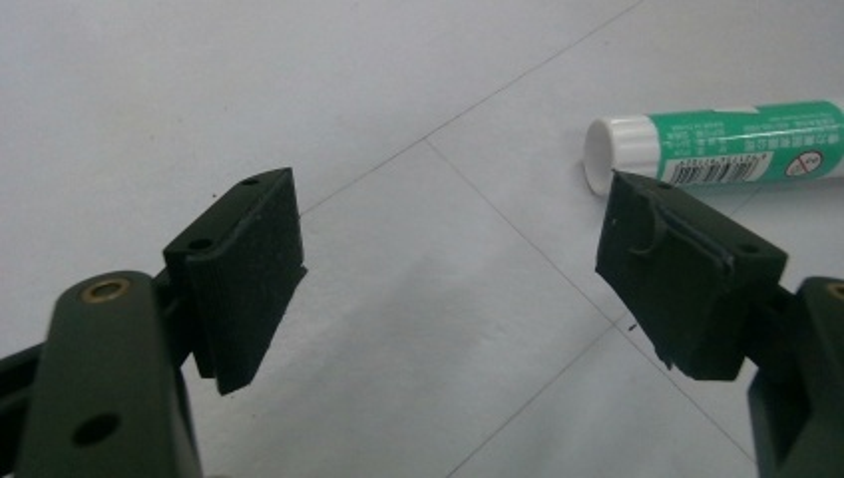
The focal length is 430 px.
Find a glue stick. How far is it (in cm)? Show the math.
Location: (775, 142)
Endpoints: (712, 111), (717, 184)
Span in pixels = √((717 - 712)² + (184 - 111)²) = 73 px
Physical span ≈ 2.3 cm
Depth = focal length · physical span / span in pixels = 430 · 2.3 / 73 = 13.5 cm
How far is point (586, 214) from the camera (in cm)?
14.9
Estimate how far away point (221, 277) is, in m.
0.071
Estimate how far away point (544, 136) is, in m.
0.165
